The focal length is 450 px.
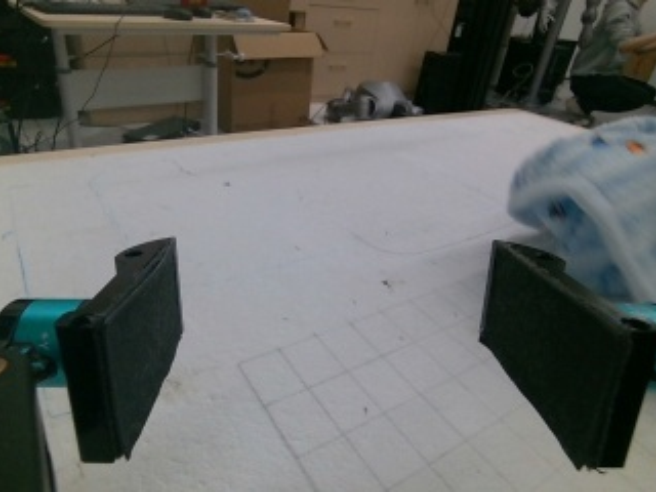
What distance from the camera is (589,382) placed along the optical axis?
7.5 centimetres

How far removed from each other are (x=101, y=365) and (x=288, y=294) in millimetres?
166

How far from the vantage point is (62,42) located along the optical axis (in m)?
1.45

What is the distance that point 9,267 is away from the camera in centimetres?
21.8

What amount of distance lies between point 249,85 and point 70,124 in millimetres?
981

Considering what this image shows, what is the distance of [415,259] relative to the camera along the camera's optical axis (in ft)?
0.91

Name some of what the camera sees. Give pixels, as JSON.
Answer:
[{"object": "towel", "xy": [634, 195]}]

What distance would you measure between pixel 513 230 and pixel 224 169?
226mm

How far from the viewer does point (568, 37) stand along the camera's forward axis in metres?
3.33

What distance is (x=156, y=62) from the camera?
1.90 metres

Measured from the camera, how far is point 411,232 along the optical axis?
0.31m

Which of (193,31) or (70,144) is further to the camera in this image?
(70,144)

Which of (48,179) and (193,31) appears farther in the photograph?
(193,31)

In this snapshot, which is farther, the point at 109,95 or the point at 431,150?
the point at 109,95

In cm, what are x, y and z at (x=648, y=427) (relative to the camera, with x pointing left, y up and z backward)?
(-12.7, -7.2, -18.8)

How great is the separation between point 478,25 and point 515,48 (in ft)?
6.62

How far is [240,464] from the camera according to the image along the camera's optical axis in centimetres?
14.7

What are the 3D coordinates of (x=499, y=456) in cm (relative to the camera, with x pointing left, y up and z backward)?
(-6.1, -7.6, -16.6)
